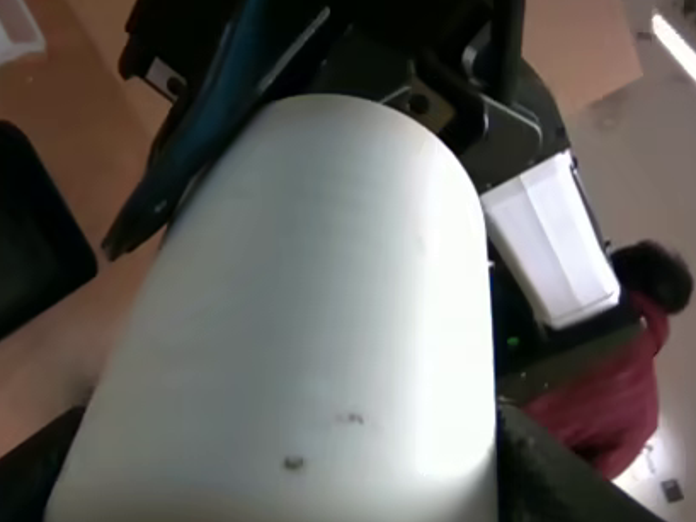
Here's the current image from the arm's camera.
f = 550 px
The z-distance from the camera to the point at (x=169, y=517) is 60 millimetres.
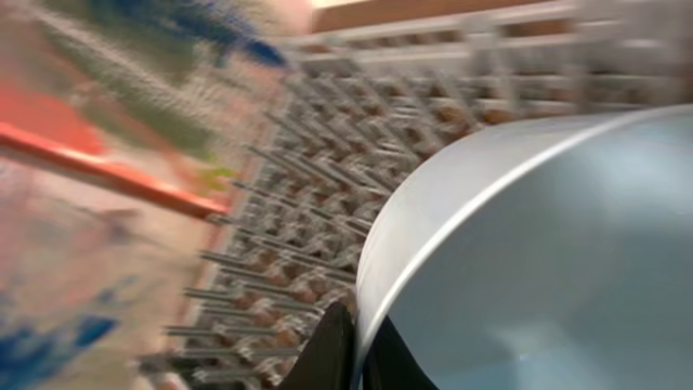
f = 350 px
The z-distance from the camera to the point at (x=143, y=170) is 527 millimetres.
